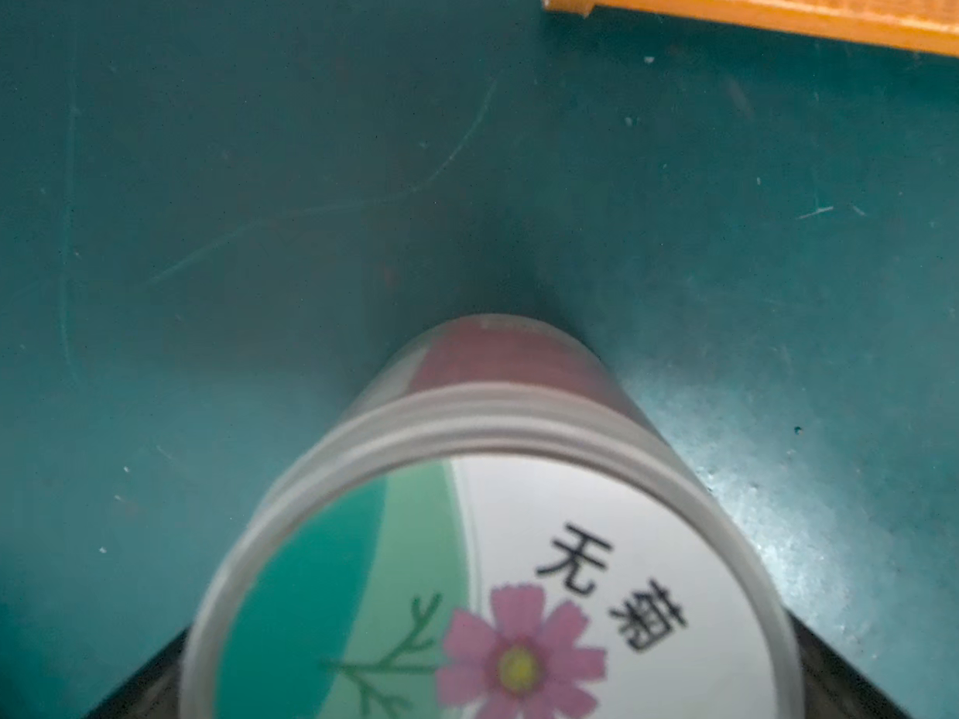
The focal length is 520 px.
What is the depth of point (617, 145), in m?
0.14
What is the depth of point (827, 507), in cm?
15.7
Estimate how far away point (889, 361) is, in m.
0.15
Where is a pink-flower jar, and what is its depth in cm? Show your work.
Position in the image: (491, 627)
Edge pixels: (222, 564), (760, 564)
Size in pixels = 760 - 222 = 538 px
True size ≈ 6.9 cm
Depth = focal length × true size / size in pixels = 520 × 6.9 / 538 = 6.7 cm
